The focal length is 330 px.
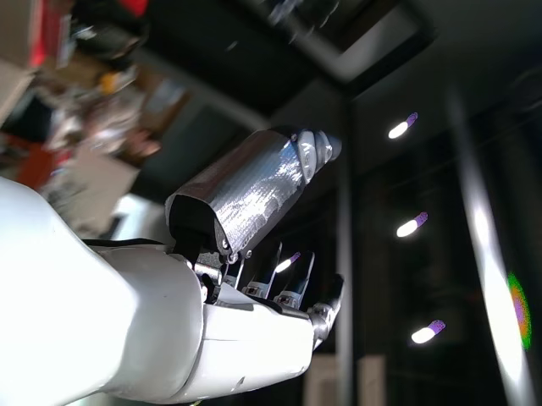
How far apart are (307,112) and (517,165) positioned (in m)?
2.234

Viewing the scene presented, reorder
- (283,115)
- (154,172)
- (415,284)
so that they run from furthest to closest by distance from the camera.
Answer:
(154,172) → (283,115) → (415,284)

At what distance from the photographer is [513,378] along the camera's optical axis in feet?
7.935

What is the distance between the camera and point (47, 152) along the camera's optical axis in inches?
51.21

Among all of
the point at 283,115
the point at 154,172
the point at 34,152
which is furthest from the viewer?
the point at 154,172

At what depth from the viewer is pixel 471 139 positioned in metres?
3.347

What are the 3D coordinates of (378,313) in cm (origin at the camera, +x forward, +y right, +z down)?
(363.8, 115.2, 119.1)

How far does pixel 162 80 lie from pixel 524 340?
462.1 centimetres

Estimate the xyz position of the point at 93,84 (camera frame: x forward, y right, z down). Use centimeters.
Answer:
(345.7, -189.2, -127.1)

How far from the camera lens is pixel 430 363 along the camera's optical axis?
10.171 feet

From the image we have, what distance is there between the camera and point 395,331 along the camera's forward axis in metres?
3.441

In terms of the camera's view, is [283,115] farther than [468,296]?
Yes

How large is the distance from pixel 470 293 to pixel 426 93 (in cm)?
198.7

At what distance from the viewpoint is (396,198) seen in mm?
3952

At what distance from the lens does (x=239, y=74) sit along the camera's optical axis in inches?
143.63

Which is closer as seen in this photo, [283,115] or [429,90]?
[429,90]

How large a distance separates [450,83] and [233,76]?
2.228m

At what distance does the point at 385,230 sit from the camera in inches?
154.55

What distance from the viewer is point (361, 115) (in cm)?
371.6

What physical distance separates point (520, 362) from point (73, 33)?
3.575 m

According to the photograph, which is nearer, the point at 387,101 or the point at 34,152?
the point at 34,152

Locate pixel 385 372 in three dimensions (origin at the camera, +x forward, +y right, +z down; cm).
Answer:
(337.9, 114.4, 171.8)

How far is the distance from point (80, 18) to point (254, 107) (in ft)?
8.518
